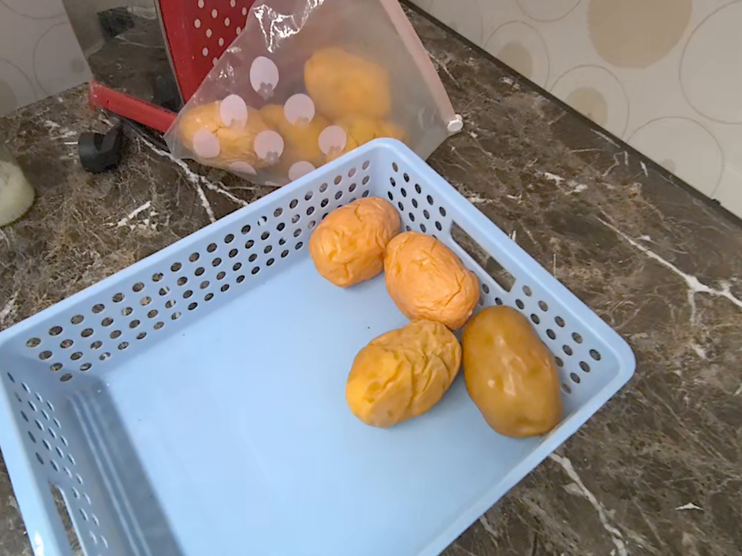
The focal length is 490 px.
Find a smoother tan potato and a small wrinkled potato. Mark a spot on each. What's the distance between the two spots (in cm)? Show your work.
Smoother tan potato: pixel (508, 362), depth ≈ 33.4 cm
Small wrinkled potato: pixel (406, 369), depth ≈ 33.3 cm
Gap in the image plane ≈ 7.0 cm
Depth gap = 33.4 - 33.3 = 0.1 cm
Straight-line distance = √(gap in the image plane² + depth gap²) = √(7.0² + 0.1²) = 7.0 cm
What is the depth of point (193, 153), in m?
0.42
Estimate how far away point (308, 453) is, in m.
0.36
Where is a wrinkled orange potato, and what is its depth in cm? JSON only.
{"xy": [347, 82], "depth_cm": 39.6}
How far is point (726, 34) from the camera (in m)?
0.46
